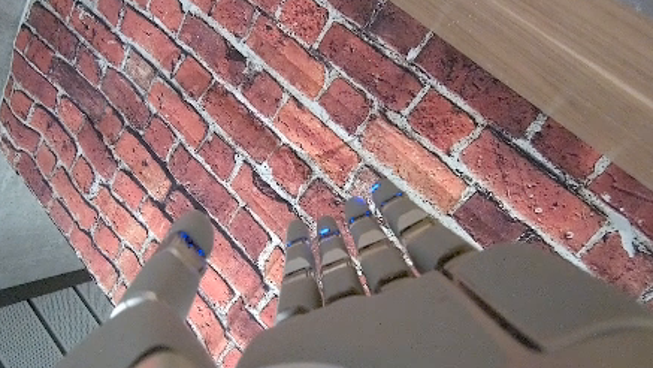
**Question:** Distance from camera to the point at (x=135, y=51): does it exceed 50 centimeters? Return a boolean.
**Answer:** true

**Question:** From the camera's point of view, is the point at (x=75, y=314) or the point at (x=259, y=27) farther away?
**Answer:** the point at (x=75, y=314)

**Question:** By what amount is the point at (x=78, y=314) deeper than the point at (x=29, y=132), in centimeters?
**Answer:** 50.2 centimeters

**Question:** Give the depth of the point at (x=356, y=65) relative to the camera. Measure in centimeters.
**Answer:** 57.7 centimeters

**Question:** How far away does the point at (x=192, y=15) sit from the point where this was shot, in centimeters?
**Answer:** 68.5 centimeters

